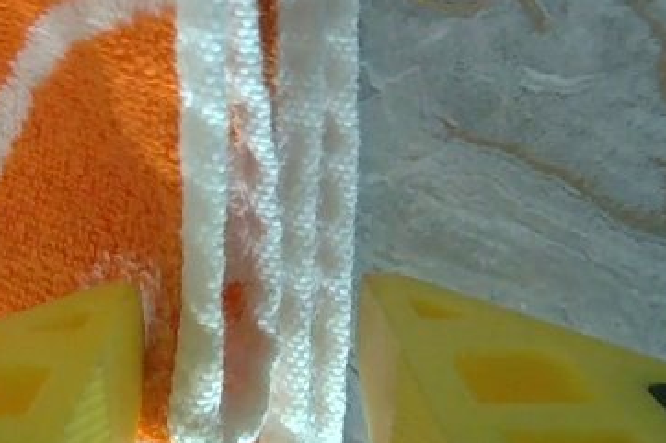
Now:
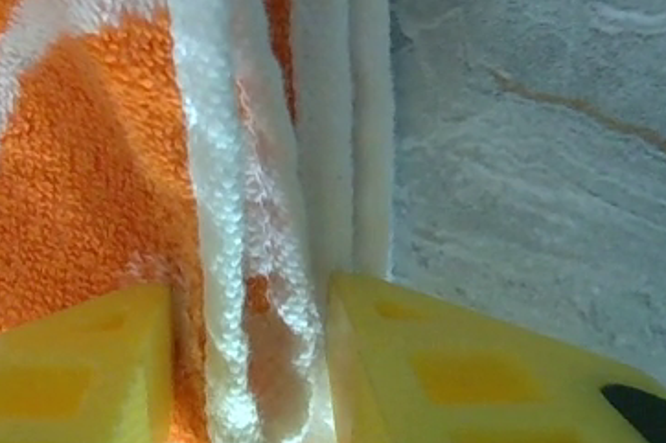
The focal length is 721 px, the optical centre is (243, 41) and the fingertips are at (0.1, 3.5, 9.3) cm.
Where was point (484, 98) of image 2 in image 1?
[435, 141]
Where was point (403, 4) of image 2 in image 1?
[373, 61]
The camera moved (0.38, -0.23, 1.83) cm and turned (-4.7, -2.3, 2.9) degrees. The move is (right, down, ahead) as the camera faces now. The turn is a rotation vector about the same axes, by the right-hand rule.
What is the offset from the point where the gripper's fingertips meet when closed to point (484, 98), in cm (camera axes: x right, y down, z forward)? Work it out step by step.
In image 1: (435, 141)
Lens distortion: small
Without the rotation = (435, 141) rotated by (4.7, 2.3, -2.9) degrees = (468, 72)
Shift in y = 72 − 98 = -26 px
Pixels from centre = 72 − 41 = 31 px
Depth = (focal length × move down − pixels from centre × move ahead) ÷ shift = (721 × (-0.23) − 31 × 1.83) ÷ (-26) = (-165.83 − 56.73) ÷ (-26) = -222.56 ÷ (-26) = 8.6 cm
Right of the camera = (x − centre x) × depth ÷ focal length = (484 − 243) × 8.6 ÷ 721 = 2.9 cm
Down from the camera = (y − centre y) × depth ÷ focal length = (98 − 41) × 8.6 ÷ 721 = 0.7 cm
Offset = (right, down, depth) − fingertips = (2.9, 0.7, 8.6) − (0.1, 3.5, 9.3) = (2.8, -2.8, -0.7) cm
Would closing now pinch that exact spot? no
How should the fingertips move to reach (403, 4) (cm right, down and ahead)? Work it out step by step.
In image 1: (373, 61)
Lens distortion: small
Without the rotation = (373, 61) rotated by (4.7, 2.3, -2.9) degrees = (403, -6)
Shift in y = -6 − 4 = -10 px
Pixels from centre = -6 − 41 = -47 px
Depth = (focal length × move down − pixels from centre × move ahead) ÷ shift = (721 × (-0.23) − (-47) × 1.83) ÷ (-10) = (-165.83 − (-86.01)) ÷ (-10) = -79.82 ÷ (-10) = 8.0 cm
Right of the camera = (x − centre x) × depth ÷ focal length = (403 − 243) × 8.0 ÷ 721 = 1.8 cm
Down from the camera = (y − centre y) × depth ÷ focal length = (4 − 41) × 8.0 ÷ 721 = -0.4 cm
Offset = (right, down, depth) − fingertips = (1.8, -0.4, 8.0) − (0.1, 3.5, 9.3) = (1.7, -3.9, -1.3) cm
Would closing now pinch that exact spot? no
